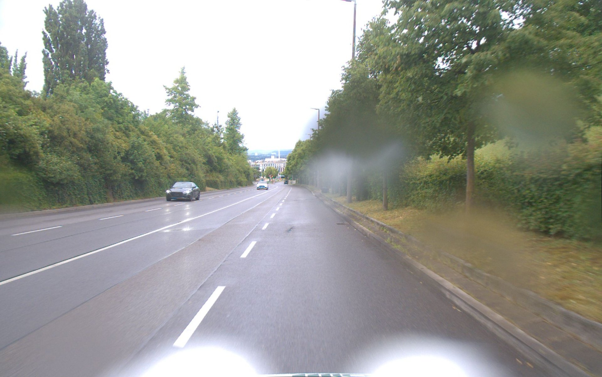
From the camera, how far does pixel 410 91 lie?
33.2 feet

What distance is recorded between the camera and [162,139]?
5122 cm

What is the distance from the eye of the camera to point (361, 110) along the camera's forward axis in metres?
20.0

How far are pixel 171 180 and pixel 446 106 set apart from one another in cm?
3868

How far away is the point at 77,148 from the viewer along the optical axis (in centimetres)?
2870

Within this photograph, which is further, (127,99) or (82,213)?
(127,99)

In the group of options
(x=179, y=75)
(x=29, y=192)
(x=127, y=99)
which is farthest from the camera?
(x=179, y=75)

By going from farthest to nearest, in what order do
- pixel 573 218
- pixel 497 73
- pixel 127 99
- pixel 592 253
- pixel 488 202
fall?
1. pixel 127 99
2. pixel 488 202
3. pixel 497 73
4. pixel 573 218
5. pixel 592 253

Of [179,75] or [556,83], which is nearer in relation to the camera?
[556,83]

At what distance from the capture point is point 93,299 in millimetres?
6612

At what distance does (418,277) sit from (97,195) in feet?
80.3

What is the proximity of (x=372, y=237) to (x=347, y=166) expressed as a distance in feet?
52.9

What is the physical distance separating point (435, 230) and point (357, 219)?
6882 mm

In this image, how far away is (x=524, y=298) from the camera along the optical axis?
5.88 metres

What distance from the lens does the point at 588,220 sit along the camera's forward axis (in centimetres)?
744

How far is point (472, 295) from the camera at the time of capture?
6.35 meters

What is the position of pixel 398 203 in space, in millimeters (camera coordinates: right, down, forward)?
(3791, 681, 20643)

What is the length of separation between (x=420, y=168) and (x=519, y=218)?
7857mm

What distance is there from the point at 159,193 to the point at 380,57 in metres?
33.3

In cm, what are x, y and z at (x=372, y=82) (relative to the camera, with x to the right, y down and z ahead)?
(253, -373, 1929)

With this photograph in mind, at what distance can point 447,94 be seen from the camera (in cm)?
1095

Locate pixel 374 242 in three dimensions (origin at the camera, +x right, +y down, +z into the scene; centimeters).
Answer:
(180, 143, 1340)

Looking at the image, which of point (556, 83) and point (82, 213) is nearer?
point (556, 83)
